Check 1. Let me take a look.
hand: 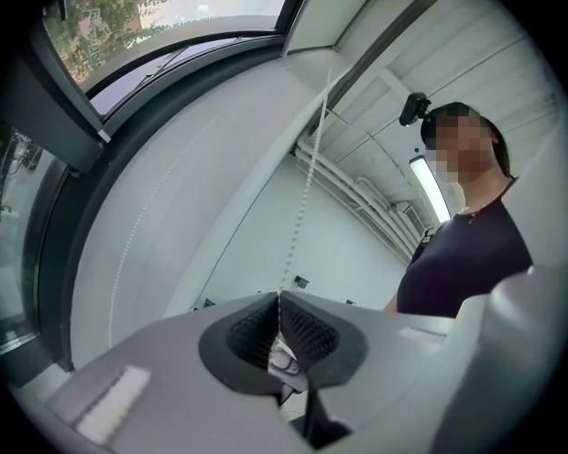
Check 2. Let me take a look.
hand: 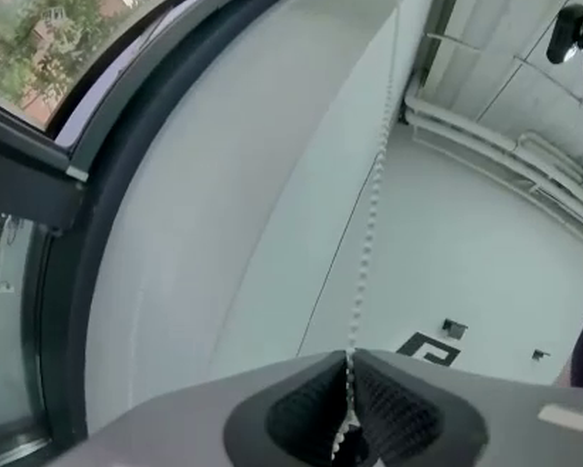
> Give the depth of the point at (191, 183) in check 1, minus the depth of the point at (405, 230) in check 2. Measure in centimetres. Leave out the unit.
-136.7
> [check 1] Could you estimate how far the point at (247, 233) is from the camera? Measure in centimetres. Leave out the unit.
170.4
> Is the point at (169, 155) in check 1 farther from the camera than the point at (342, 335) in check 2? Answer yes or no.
No
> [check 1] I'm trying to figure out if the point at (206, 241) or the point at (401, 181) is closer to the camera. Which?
point at (206, 241)
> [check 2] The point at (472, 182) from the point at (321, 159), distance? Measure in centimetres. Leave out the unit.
199.1
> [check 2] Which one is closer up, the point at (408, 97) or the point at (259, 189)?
point at (259, 189)
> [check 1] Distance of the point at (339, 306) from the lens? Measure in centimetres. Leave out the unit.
7.9
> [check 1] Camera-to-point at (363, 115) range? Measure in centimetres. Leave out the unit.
116.7
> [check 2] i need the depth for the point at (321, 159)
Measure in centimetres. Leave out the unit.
27.5
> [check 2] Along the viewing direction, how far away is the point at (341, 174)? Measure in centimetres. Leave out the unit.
42.1
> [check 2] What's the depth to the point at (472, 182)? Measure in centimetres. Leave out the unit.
145.9
